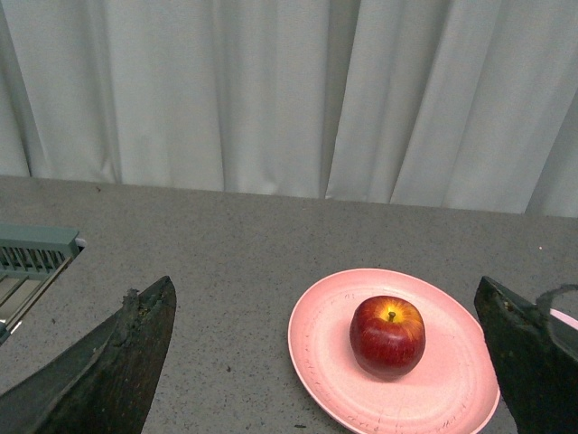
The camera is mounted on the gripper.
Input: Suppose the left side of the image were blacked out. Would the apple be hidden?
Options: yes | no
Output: no
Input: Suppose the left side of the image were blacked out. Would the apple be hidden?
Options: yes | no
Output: no
